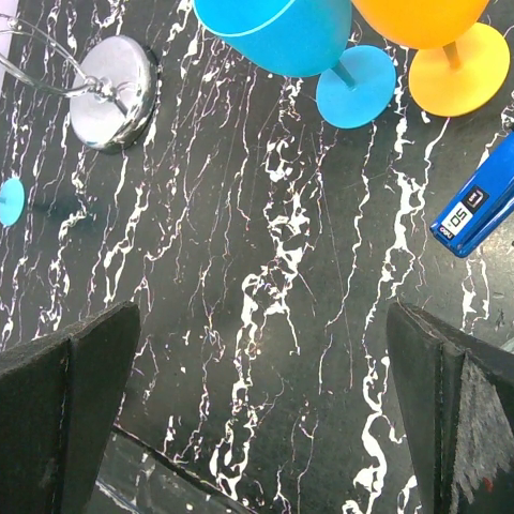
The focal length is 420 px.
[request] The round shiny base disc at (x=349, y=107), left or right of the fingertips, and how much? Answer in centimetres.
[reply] Estimate: 7.0 centimetres to the right.
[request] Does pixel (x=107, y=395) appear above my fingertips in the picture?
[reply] No.
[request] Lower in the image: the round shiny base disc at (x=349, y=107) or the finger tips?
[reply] In the image, the finger tips appear lower than the round shiny base disc at (x=349, y=107).
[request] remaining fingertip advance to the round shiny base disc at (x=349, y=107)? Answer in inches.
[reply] About 10.2 inches, forward only.
